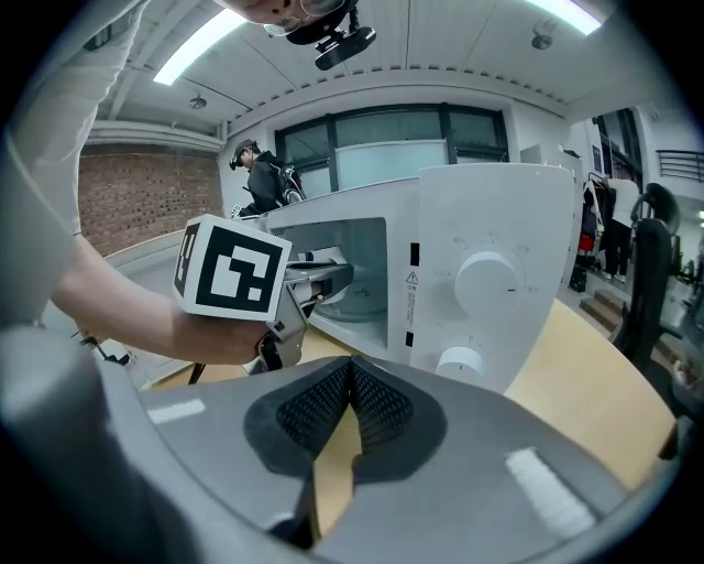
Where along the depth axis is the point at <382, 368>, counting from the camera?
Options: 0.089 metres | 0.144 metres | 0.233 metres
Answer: 0.089 metres
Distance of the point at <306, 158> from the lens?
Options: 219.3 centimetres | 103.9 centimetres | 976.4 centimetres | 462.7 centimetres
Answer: 219.3 centimetres
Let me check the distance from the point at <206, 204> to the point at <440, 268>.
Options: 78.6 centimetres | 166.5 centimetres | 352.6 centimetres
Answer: 352.6 centimetres
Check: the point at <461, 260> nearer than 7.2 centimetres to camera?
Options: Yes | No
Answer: No
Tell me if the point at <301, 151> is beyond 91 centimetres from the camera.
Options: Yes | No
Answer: Yes
